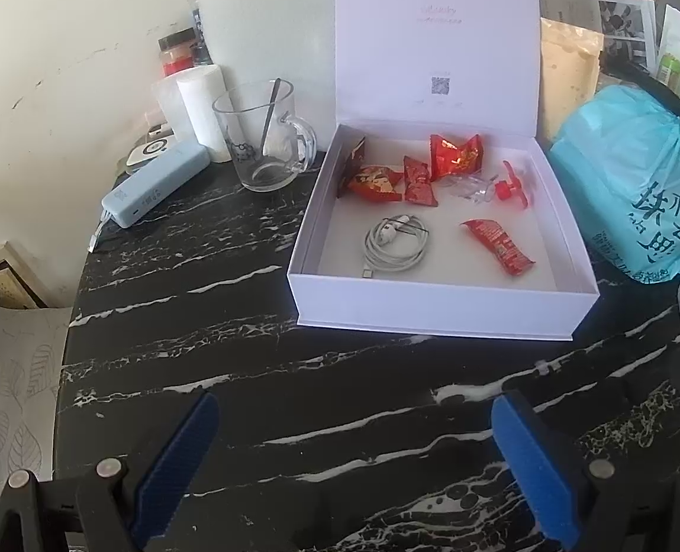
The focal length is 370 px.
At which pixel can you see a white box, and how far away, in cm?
(428, 313), 25.2 cm

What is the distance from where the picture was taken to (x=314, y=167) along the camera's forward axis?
1.404 ft

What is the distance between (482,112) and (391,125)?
4.02 inches

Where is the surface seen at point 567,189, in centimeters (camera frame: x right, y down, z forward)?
(23.7, -9.3, 32.1)

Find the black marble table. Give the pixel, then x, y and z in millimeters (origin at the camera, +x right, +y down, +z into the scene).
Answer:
(309, 438), at (-21, 110, 229)

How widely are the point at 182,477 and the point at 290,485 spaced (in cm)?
15.3

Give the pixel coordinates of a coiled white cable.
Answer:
[393,246]

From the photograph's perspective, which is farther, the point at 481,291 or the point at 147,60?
the point at 147,60

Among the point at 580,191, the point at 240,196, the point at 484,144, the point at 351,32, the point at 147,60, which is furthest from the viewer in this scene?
the point at 147,60

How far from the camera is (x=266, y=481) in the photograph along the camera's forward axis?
0.692 feet

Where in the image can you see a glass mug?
(263, 137)

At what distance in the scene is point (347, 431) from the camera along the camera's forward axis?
0.23 meters

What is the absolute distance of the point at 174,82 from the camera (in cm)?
39.7

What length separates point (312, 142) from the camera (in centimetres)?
34.6

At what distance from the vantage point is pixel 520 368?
0.24 metres

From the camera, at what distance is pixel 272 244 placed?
35.0 centimetres

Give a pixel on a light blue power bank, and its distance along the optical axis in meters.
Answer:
[155,189], 0.406 meters

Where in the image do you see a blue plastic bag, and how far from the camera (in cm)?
(635,183), 21.5 cm

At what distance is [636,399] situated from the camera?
208mm

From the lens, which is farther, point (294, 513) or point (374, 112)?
point (374, 112)

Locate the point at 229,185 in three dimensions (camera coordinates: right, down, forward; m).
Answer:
(-0.137, -0.111, 0.425)

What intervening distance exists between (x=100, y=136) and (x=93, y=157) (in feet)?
0.16

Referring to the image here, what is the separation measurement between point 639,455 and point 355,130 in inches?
16.40
